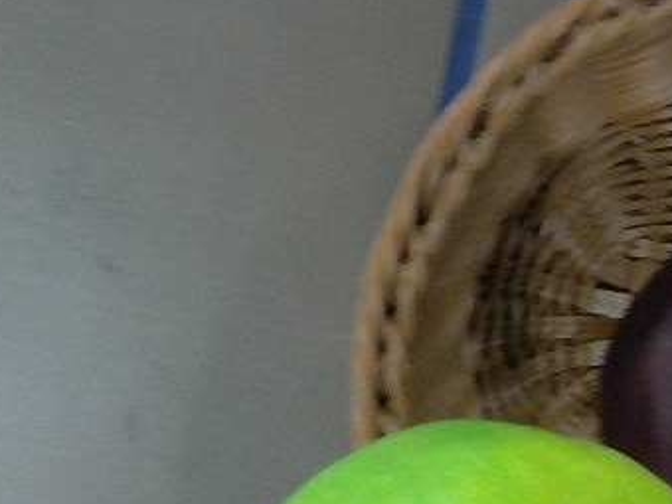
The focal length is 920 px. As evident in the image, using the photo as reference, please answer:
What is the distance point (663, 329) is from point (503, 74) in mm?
85

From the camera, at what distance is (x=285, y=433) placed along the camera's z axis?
1.084 ft

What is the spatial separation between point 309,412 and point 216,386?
34mm

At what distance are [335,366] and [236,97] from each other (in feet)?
0.32

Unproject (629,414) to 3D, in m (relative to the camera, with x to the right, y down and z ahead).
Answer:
(0.084, 0.047, 0.257)

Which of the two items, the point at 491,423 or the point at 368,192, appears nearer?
the point at 491,423

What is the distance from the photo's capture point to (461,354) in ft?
1.01

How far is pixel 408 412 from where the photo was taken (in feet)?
0.86

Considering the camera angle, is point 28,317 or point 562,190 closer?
point 562,190

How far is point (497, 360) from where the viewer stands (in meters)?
0.31

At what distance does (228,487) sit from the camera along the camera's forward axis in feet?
1.10

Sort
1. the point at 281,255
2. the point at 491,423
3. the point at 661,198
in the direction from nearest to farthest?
the point at 491,423 < the point at 661,198 < the point at 281,255

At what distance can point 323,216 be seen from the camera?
318mm

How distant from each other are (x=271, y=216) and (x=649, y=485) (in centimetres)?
18.4

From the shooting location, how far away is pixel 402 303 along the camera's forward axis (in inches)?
9.89

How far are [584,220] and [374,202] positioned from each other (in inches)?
2.80

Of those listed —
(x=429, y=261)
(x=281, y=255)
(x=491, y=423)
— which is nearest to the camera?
(x=491, y=423)

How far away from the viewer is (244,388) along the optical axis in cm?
32.9

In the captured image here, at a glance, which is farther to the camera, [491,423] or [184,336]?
[184,336]

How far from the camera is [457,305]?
299 mm

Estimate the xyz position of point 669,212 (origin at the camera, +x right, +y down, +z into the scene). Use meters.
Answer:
(0.111, -0.013, 0.299)

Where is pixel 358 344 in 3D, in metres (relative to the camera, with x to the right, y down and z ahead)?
(0.006, 0.026, 0.256)

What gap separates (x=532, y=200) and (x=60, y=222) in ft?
0.53
